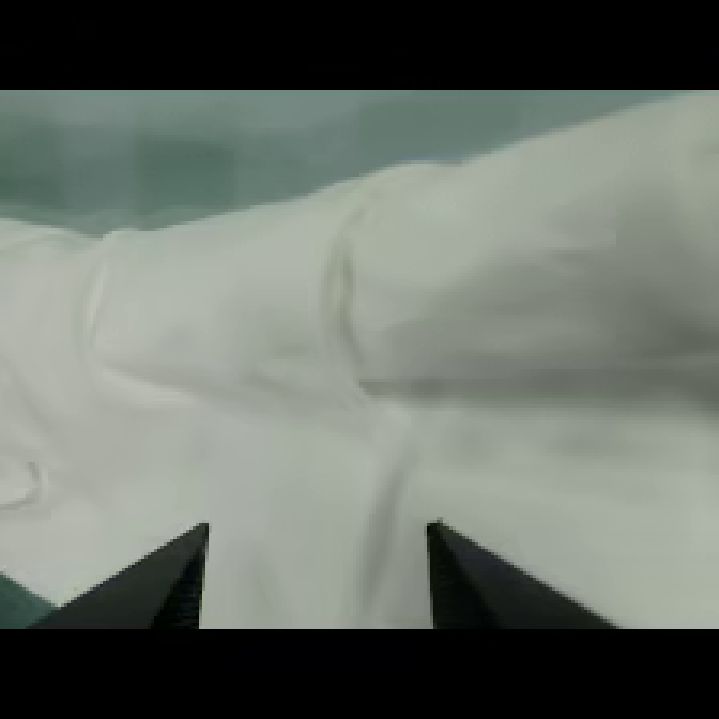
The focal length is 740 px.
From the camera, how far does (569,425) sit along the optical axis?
0.575 ft

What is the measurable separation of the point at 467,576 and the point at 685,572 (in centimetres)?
5.0

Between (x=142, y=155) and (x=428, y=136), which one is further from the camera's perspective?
(x=142, y=155)

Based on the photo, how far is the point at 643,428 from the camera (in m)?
0.16

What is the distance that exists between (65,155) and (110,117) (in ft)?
0.10

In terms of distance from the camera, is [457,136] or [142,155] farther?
[142,155]

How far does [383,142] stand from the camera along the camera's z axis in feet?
0.57

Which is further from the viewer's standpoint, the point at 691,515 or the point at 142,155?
the point at 142,155

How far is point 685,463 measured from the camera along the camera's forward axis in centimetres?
15.9

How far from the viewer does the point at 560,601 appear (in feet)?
0.47

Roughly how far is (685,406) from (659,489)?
0.066 ft

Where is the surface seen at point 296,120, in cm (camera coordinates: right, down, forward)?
(-0.4, -7.1, 18.5)

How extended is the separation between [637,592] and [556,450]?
0.124ft

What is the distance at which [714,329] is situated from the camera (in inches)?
5.64

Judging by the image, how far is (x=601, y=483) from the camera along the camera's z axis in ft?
0.57

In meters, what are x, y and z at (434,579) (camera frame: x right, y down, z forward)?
(0.031, 0.046, 0.188)

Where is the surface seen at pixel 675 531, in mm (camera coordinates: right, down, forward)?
(81, 29, 164)

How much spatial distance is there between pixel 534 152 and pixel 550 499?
83 millimetres

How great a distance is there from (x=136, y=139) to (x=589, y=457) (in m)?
0.16

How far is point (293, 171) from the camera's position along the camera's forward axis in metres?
0.19

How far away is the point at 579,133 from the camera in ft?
0.48
